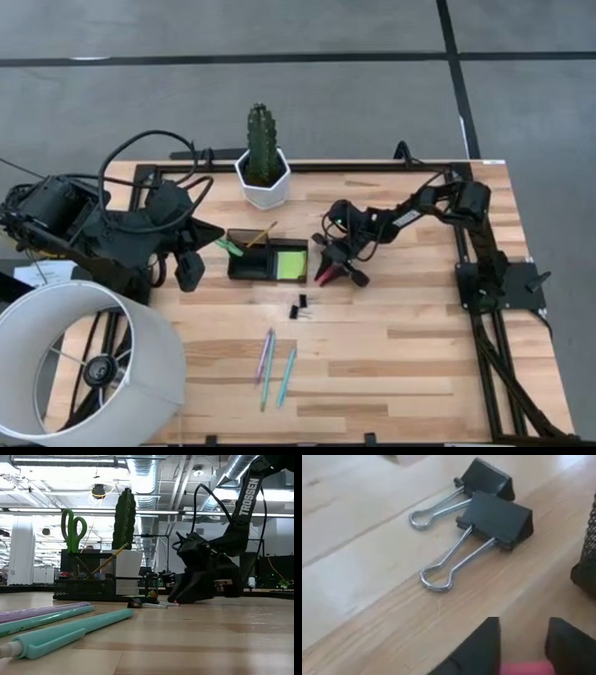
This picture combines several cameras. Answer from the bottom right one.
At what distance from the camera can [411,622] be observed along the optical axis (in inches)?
3.71

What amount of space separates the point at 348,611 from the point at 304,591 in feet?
0.075

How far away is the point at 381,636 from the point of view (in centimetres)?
9.1

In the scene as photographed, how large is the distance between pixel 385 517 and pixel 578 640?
0.095 metres

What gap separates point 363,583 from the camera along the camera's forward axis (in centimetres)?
11.3

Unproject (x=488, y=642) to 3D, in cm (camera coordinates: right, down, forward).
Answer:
(1.1, 2.0, 8.1)

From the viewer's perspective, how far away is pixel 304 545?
13.5 centimetres

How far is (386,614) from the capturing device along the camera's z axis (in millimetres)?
96

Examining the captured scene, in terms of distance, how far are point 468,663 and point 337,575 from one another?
2.66 inches

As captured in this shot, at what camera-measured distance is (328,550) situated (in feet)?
0.427

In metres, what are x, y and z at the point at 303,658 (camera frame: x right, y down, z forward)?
(-0.040, 0.026, 0.093)

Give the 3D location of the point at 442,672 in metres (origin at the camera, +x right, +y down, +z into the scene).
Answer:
(-0.001, 0.023, 0.067)

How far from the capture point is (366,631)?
0.307ft

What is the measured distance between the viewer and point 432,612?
0.097 m

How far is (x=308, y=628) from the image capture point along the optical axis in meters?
0.100
